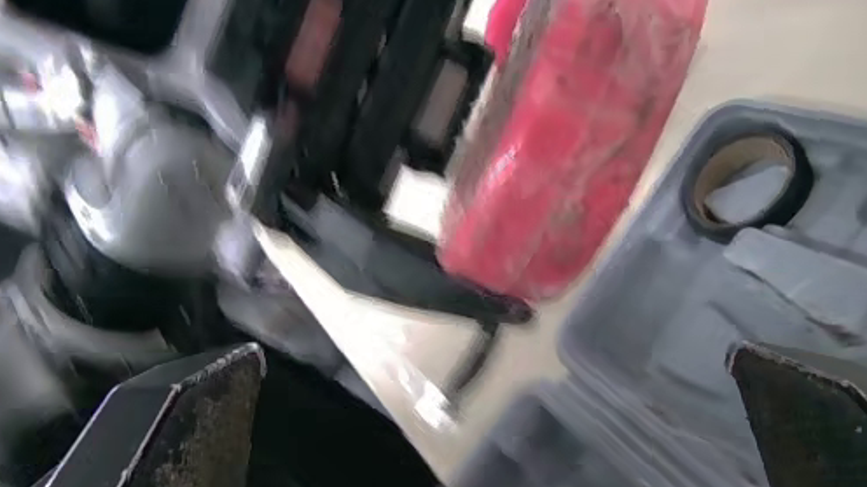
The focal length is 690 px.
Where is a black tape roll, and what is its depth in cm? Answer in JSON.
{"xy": [729, 154], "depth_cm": 24.7}
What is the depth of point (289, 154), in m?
0.164
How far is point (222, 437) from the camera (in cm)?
8.4
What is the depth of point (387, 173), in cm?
17.9
